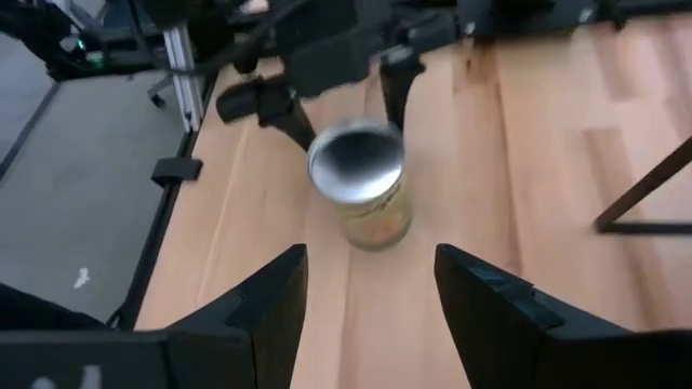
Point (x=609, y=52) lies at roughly 34.3 cm from the camera.
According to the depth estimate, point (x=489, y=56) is 37.8 cm from the camera.
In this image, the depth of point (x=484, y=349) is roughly 7.8 cm.
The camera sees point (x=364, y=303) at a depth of 28.9 cm.
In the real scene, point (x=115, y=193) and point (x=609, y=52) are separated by 174.5 cm, point to point.
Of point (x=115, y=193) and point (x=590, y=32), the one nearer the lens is point (x=590, y=32).
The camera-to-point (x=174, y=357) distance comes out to 3.7 cm.
